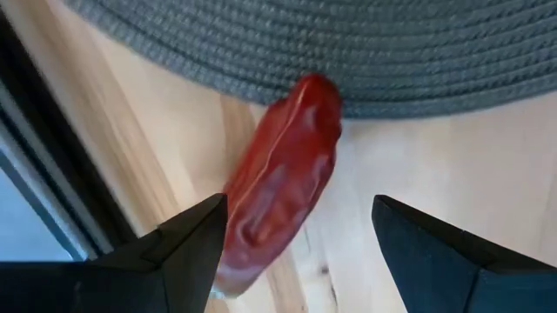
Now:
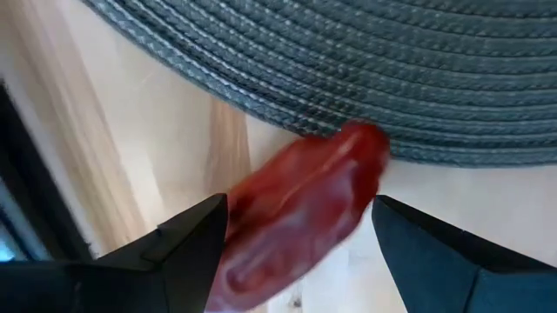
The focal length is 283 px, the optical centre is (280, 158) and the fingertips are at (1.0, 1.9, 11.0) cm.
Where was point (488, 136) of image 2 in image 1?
[456, 84]
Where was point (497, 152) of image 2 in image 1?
[467, 97]
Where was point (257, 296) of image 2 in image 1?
[271, 249]
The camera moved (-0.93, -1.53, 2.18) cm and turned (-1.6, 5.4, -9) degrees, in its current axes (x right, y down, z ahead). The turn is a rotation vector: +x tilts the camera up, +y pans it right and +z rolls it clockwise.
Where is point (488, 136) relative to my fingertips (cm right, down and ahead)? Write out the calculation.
Same point in image 1: (456, 84)
Lens distortion: small
Without the rotation = (456, 84) rotated by (1.6, -5.4, 9) degrees = (431, 105)
Parallax in x = 431 - 488 = -57 px
Pixels from centre = 431 - 280 = 151 px
Depth = (focal length * move right - pixels from centre * move ahead) / parallax = (283 * (-0.93) - 151 * 2.18) / (-57) = (-263.19 - 329.18) / (-57) = -592.37 / (-57) = 10.4 cm
Right of the camera ~ 7.8 cm
Down from the camera ~ -0.9 cm
From the fingertips = (right, down, depth) - fingertips = (7.8, -0.9, 10.4) - (1.0, 1.9, 11.0) = (6.8, -2.8, -0.6) cm
Between the fingers? no
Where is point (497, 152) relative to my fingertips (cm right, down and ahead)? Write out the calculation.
Same point in image 1: (467, 97)
Lens distortion: small
Without the rotation = (467, 97) rotated by (1.6, -5.4, 9) degrees = (439, 119)
Parallax in x = 439 - 497 = -58 px
Pixels from centre = 439 - 280 = 159 px
Depth = (focal length * move right - pixels from centre * move ahead) / parallax = (283 * (-0.93) - 159 * 2.18) / (-58) = (-263.19 - 346.62) / (-58) = -609.81 / (-58) = 10.5 cm
Right of the camera ~ 8.2 cm
Down from the camera ~ -0.2 cm
From the fingertips = (right, down, depth) - fingertips = (8.2, -0.2, 10.5) - (1.0, 1.9, 11.0) = (7.2, -2.1, -0.5) cm
Between the fingers? no
